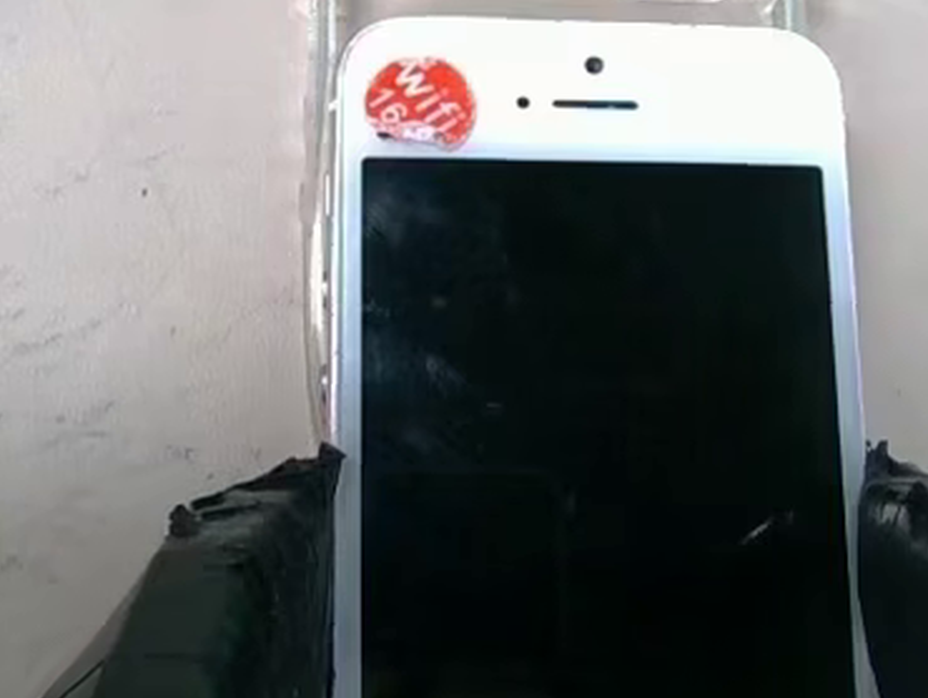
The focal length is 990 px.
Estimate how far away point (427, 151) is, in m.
0.105
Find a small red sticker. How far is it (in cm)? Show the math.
Pixel: (420, 99)
Opposite edges: (366, 91), (475, 108)
Size in the image = sqrt((475 - 366)**2 + (108 - 91)**2) = 110 px
True size ~ 1.2 cm
Depth = focal length * true size / size in the image = 990 * 1.2 / 110 = 10.8 cm
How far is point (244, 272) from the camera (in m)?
0.110
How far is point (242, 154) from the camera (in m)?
0.111
